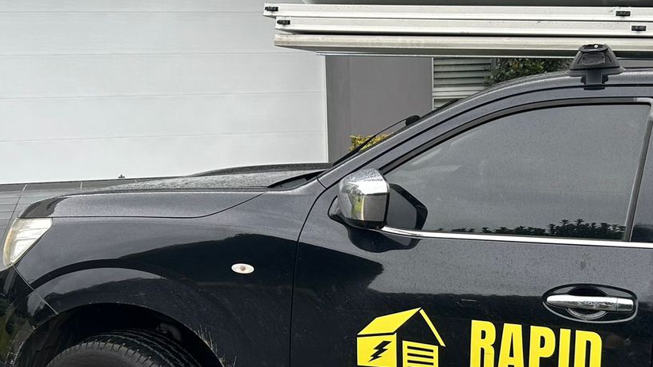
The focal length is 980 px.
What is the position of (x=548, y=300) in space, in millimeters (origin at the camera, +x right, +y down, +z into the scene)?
(687, 363, 3005)

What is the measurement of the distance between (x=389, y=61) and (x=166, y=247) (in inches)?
337

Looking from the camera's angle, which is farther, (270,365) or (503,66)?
(503,66)

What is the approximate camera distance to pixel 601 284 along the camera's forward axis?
9.76ft

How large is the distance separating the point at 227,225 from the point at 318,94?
10253 mm

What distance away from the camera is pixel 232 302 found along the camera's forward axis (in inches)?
135

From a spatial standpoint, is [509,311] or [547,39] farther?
[547,39]

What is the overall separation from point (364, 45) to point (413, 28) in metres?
0.21

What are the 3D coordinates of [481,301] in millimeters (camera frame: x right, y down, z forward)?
(491, 375, 3091)

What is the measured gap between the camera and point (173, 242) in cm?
352

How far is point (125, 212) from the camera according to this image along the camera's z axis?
3638mm

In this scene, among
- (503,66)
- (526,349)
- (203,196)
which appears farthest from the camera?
(503,66)

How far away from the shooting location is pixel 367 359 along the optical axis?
3259mm

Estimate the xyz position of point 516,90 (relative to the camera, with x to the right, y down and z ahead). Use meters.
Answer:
(0.64, -0.31, 3.31)

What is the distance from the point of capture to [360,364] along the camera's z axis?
3271mm

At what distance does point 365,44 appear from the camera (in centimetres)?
390

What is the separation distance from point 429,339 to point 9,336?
167 cm

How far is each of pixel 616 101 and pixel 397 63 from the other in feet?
28.4

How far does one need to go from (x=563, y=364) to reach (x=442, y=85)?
962cm

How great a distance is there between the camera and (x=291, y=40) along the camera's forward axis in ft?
13.0

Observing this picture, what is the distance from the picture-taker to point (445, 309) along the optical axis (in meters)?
3.13

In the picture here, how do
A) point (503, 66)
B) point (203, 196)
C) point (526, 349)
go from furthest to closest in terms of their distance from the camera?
point (503, 66), point (203, 196), point (526, 349)

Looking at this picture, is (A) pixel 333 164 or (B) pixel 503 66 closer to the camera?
(A) pixel 333 164
